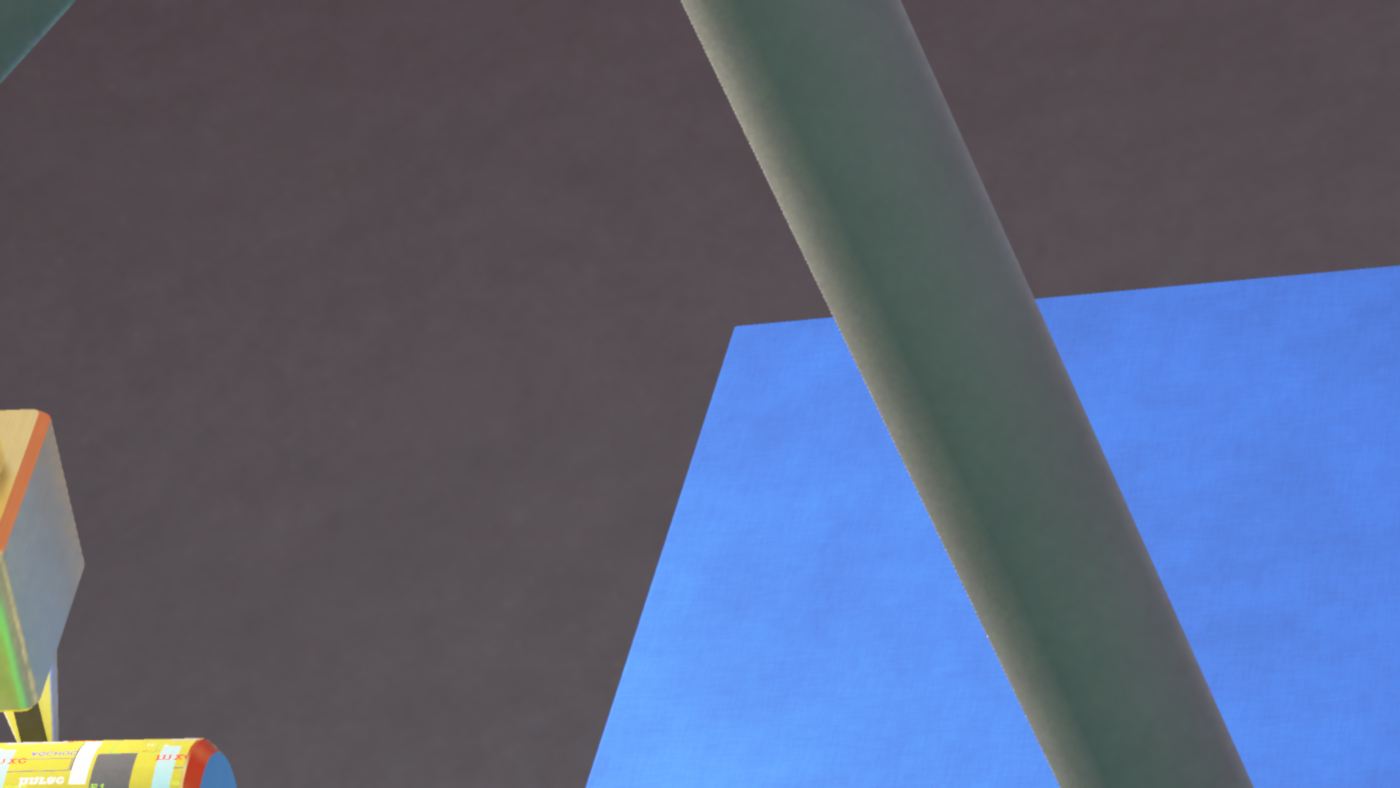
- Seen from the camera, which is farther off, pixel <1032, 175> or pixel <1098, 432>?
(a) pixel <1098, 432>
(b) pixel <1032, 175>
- b
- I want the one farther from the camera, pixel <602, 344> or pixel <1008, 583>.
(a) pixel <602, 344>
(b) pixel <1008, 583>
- a
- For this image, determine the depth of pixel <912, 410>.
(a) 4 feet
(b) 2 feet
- a
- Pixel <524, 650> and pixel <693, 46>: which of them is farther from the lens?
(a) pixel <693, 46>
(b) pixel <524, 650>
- a
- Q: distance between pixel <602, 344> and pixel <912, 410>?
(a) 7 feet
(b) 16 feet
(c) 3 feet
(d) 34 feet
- a
